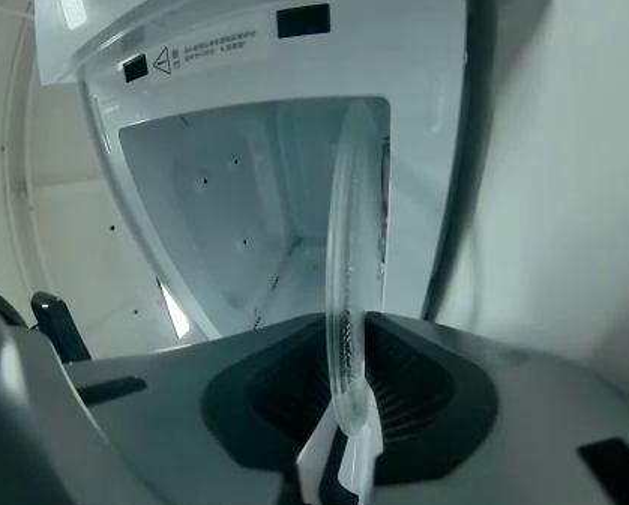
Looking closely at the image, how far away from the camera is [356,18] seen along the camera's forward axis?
0.184 ft

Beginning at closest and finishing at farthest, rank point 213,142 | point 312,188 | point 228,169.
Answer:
point 213,142
point 228,169
point 312,188

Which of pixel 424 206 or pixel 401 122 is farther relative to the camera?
pixel 424 206

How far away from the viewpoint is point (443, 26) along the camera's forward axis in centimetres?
4.9

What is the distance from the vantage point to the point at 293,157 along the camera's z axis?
369mm

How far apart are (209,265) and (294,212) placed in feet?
0.755

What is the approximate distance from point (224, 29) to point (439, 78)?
95 millimetres

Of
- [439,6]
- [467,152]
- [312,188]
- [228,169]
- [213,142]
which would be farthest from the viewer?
[312,188]

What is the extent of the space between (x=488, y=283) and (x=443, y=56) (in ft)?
0.357

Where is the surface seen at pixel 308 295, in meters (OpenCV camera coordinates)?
(-0.010, 0.071, 0.382)

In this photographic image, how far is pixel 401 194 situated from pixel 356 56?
0.213 ft

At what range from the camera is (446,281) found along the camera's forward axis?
15.6 centimetres

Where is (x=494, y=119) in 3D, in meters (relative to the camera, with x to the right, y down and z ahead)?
(0.081, -0.058, 0.071)

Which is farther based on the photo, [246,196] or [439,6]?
[246,196]

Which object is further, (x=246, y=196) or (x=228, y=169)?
(x=246, y=196)

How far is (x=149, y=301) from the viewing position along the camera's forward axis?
2.728 metres

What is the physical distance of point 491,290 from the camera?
3.71 inches

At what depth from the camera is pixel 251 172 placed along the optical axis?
1.091 feet

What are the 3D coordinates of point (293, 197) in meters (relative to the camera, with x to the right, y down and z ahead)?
(-0.041, -0.102, 0.423)

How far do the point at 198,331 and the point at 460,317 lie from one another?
0.281m

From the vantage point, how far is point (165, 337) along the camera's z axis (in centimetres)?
292.4

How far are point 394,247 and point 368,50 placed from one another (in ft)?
0.321

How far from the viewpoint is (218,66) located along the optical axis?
80 mm
